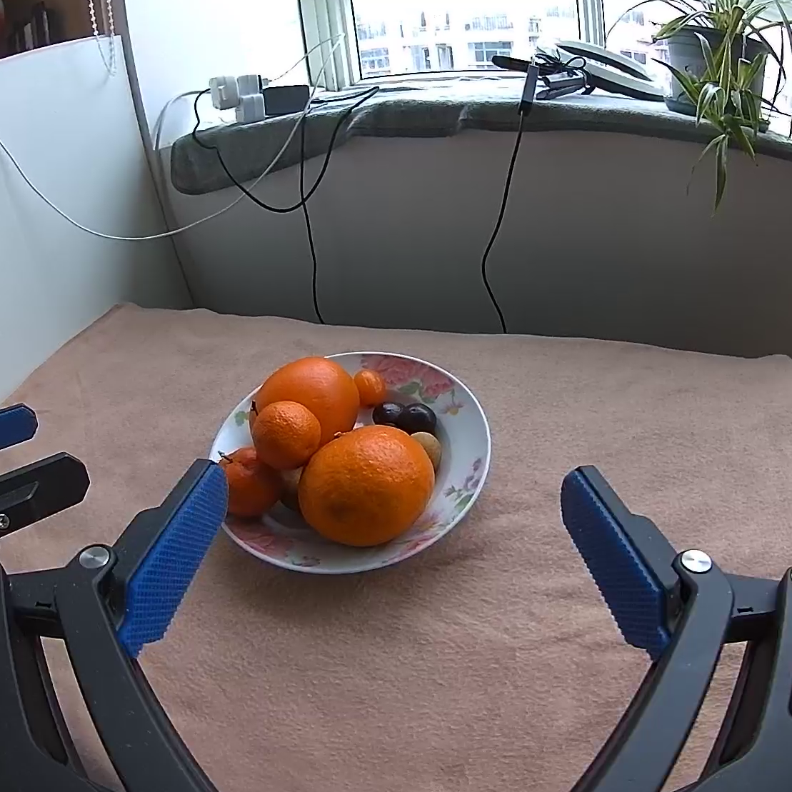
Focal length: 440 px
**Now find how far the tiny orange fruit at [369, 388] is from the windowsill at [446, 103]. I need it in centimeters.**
31.2 centimeters

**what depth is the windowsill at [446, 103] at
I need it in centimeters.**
40.8 centimeters

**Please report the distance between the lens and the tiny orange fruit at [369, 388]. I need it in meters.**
0.301 meters

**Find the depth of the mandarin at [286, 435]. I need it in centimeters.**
21.2 centimeters

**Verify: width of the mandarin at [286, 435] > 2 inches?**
no

